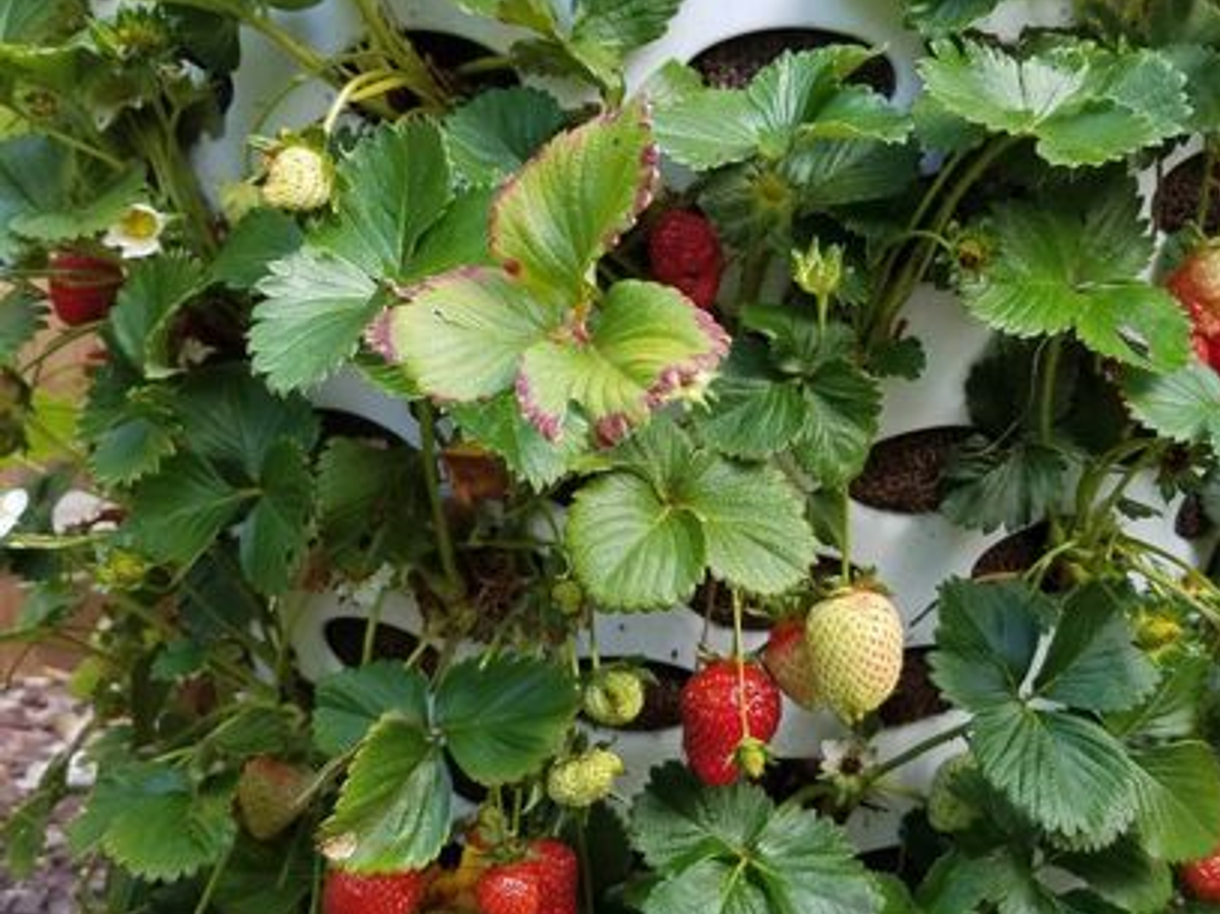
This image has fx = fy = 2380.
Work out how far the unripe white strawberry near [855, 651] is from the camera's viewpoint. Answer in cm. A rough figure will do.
63 cm.
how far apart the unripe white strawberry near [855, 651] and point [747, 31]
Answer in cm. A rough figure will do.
18 cm.
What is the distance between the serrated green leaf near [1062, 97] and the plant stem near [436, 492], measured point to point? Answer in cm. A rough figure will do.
20 cm.
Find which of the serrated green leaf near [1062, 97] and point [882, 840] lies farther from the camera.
Point [882, 840].
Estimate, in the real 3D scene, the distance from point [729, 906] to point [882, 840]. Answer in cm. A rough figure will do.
12 cm.
